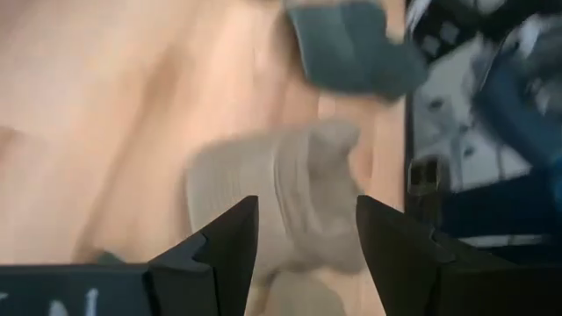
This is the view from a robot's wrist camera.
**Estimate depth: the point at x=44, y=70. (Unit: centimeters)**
About 23.8 cm.

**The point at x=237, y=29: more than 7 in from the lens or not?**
Yes

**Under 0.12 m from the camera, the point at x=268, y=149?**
No

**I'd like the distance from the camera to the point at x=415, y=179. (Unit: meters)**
It's 0.371 m away.

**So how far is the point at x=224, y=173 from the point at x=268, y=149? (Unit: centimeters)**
Around 4.5 cm, point to point.

